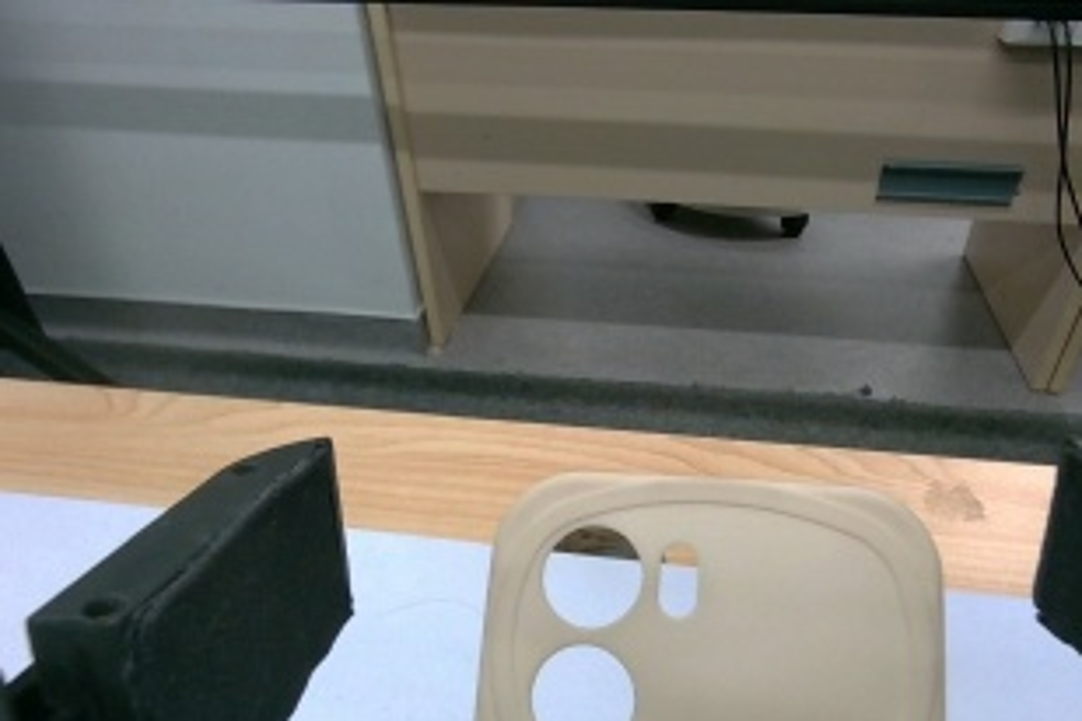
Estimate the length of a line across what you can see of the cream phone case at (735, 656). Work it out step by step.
Real size ≈ 8.1 cm
Opposite edges: (481, 656), (943, 656)
Apparent size = 943 − 481 = 462 px
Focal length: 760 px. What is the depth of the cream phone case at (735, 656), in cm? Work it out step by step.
Depth = focal length × real size / apparent size = 760 × 8.1 / 462 = 13.3 cm
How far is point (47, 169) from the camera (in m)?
1.382
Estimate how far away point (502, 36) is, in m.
1.160
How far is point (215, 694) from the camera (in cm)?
6.3
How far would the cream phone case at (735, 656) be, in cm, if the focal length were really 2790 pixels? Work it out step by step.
Depth = focal length × real size / apparent size = 2790 × 8.1 / 462 = 48.9 cm
